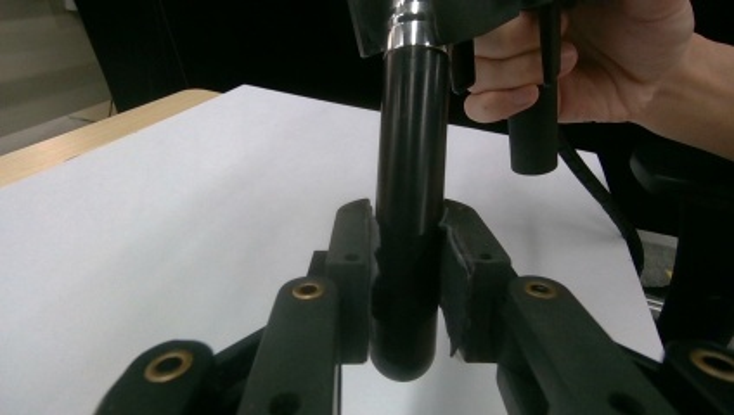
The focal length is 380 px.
### the depth at the surface at x=682, y=71?
The camera is 19.8 cm from the surface at x=682, y=71.

### the depth at the surface at x=115, y=341?
The camera is 20.2 cm from the surface at x=115, y=341.

### the depth at the surface at x=284, y=104?
The camera is 51.4 cm from the surface at x=284, y=104.

### the depth at the surface at x=691, y=177?
The camera is 31.9 cm from the surface at x=691, y=177.

### the depth at the surface at x=495, y=229?
The camera is 31.7 cm from the surface at x=495, y=229.

### the depth at the surface at x=388, y=23?
The camera is 8.3 cm from the surface at x=388, y=23.

### What is the depth value of the surface at x=483, y=301?
Estimated at 7.3 cm.

